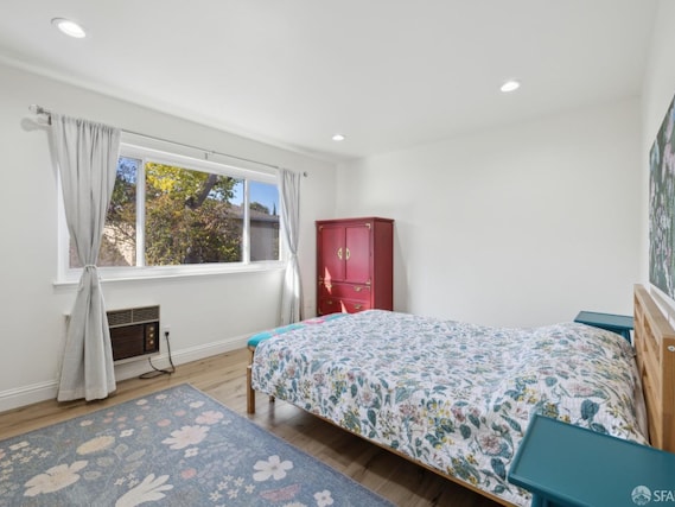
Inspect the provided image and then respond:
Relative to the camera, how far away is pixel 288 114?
3397mm

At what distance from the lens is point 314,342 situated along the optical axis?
7.73 ft

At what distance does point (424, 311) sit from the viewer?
4343mm

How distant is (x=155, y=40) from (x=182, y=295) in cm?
225

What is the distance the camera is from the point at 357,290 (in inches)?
173

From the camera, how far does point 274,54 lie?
232 centimetres

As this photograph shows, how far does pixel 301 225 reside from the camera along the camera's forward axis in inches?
186

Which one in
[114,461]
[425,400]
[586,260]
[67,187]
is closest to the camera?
[425,400]

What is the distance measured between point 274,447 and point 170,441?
66 centimetres

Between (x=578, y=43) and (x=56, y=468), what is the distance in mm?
4006

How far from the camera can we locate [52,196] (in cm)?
265

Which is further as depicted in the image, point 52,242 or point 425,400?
point 52,242

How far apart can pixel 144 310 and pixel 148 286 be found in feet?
0.75

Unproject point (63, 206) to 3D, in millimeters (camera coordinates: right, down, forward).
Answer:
(-2208, -383, 2718)

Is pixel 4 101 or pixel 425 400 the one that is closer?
pixel 425 400

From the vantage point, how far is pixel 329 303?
474 centimetres

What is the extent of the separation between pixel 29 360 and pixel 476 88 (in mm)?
4119

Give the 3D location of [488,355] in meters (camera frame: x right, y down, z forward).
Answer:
(0.93, 0.63, 2.13)

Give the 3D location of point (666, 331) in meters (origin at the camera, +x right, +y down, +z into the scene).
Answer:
(1.04, 0.25, 1.10)

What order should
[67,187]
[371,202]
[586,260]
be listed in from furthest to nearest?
[371,202] → [586,260] → [67,187]

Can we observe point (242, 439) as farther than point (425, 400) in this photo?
Yes

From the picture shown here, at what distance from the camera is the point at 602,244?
3.20 m

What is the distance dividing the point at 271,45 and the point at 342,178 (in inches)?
119
